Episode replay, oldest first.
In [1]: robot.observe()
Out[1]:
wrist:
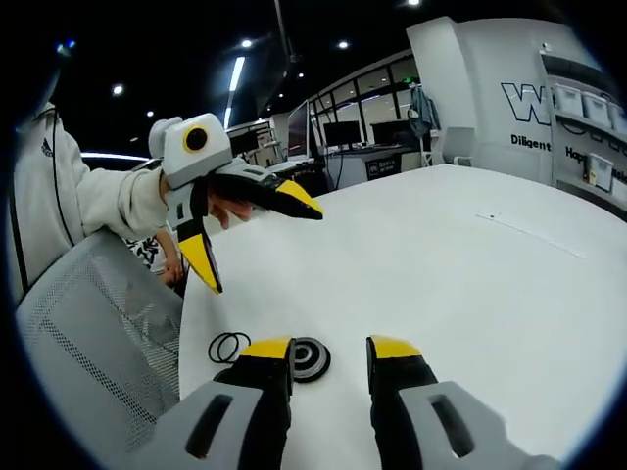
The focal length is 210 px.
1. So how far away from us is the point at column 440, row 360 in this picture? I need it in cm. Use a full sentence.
From where the picture was taken, the point at column 440, row 360 is about 13.4 centimeters away.
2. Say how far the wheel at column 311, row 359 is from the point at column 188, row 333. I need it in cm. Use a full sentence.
The wheel at column 311, row 359 and the point at column 188, row 333 sit about 18.3 centimeters from each other.
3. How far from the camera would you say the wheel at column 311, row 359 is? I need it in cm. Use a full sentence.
The photo places the wheel at column 311, row 359 at a depth of 15.0 centimeters.
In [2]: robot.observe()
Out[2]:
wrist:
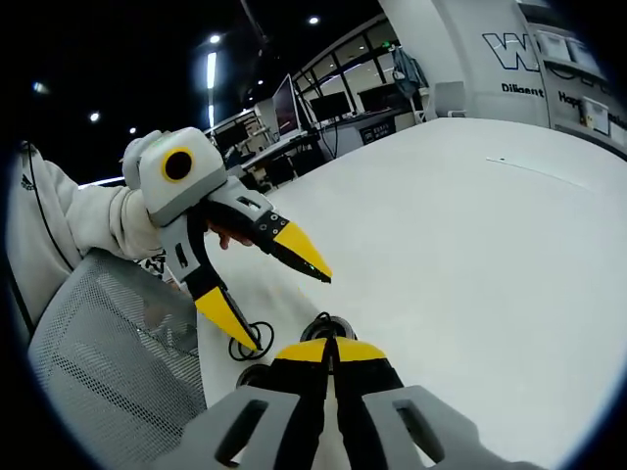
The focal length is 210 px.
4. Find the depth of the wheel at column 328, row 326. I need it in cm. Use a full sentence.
The camera is separated from the wheel at column 328, row 326 by 14.5 centimeters.
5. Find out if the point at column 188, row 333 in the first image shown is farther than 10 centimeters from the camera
yes
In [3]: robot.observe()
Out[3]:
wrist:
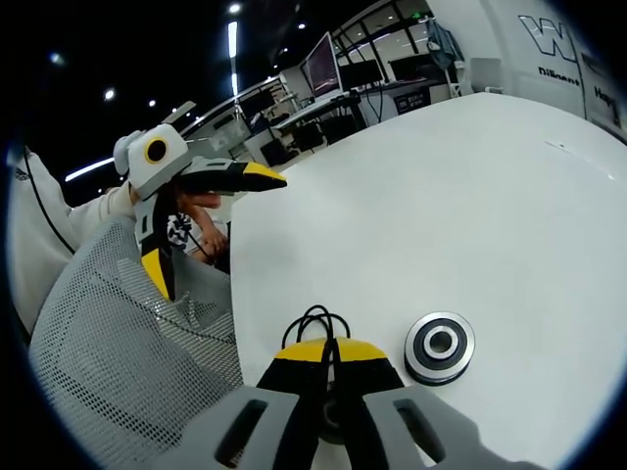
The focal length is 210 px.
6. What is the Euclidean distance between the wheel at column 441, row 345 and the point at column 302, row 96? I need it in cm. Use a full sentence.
Going straight from the wheel at column 441, row 345 to the point at column 302, row 96 covers 591.8 centimeters.
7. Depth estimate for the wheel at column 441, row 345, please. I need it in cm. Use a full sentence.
The camera depth at the wheel at column 441, row 345 is 8.7 centimeters.
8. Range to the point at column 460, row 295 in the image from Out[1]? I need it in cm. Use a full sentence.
The point at column 460, row 295 in the image from Out[1] has a depth from the camera of 19.2 centimeters.
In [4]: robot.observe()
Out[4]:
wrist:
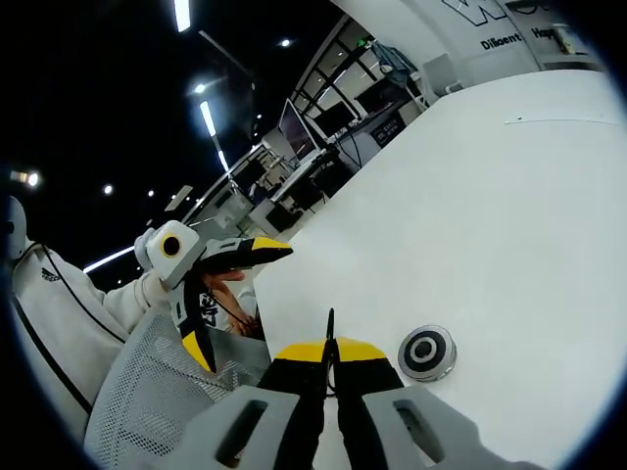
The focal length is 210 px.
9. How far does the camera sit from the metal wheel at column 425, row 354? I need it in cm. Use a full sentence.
The metal wheel at column 425, row 354 is at a depth of 11.1 centimeters.
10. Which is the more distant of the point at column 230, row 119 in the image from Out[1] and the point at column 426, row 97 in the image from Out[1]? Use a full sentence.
Of the point at column 230, row 119 in the image from Out[1] and the point at column 426, row 97 in the image from Out[1], the more distant from the viewpoint is the point at column 230, row 119 in the image from Out[1].
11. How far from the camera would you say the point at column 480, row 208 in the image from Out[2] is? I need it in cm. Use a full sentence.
The point at column 480, row 208 in the image from Out[2] sits 20.3 centimeters from the camera.
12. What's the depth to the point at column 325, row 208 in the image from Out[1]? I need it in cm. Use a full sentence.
Along the camera's viewing axis, the point at column 325, row 208 in the image from Out[1] is 54.8 centimeters out.
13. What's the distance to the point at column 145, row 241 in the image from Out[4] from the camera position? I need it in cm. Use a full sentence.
The range from the camera to the point at column 145, row 241 in the image from Out[4] is 19.5 centimeters.
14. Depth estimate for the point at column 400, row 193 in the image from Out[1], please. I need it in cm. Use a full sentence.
Measured from the camera, the point at column 400, row 193 in the image from Out[1] is 56.3 centimeters away.
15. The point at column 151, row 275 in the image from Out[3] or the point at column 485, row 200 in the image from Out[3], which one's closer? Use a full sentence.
The nearer to the camera, of the point at column 485, row 200 in the image from Out[3] and the point at column 151, row 275 in the image from Out[3], is the point at column 151, row 275 in the image from Out[3].
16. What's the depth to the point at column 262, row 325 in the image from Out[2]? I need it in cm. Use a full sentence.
The camera is separated from the point at column 262, row 325 in the image from Out[2] by 19.1 centimeters.
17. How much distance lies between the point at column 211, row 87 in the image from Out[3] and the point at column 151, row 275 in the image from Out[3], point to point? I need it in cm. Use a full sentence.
The actual distance between the point at column 211, row 87 in the image from Out[3] and the point at column 151, row 275 in the image from Out[3] is close to 541.0 centimeters.
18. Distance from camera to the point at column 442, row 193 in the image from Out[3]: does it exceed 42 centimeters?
no
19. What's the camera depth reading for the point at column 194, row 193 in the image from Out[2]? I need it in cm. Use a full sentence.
The camera sees the point at column 194, row 193 in the image from Out[2] at a depth of 14.3 centimeters.
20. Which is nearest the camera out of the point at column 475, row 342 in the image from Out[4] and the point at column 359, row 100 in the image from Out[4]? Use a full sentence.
In the comparison between the point at column 475, row 342 in the image from Out[4] and the point at column 359, row 100 in the image from Out[4], the closer to the camera is the point at column 475, row 342 in the image from Out[4].
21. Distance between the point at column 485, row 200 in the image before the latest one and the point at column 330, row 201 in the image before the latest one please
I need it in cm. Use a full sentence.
The distance of the point at column 485, row 200 in the image before the latest one from the point at column 330, row 201 in the image before the latest one is about 20.0 centimeters.
